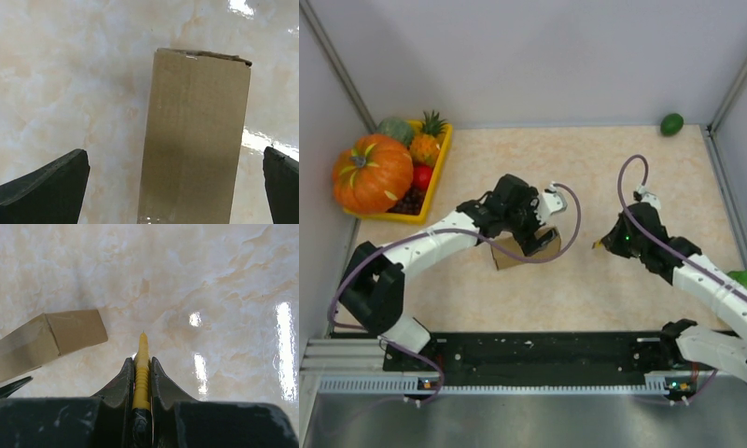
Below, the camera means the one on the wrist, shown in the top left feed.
Prompt: Quick one: is the box at <195, 164> leftward of the tool tip? Write 1 for yes and 0 for no.
Response: 0

Prompt: How far does the camera sit from the box at <195, 164> in cm? A rough figure will do. Answer in a sentence.
Response: The box at <195, 164> sits about 16 centimetres away.

